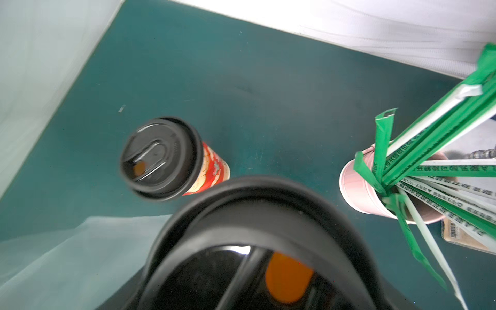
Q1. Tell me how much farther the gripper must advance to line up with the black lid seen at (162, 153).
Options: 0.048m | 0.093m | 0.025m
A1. 0.093m

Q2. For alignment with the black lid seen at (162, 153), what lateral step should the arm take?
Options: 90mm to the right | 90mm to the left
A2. 90mm to the left

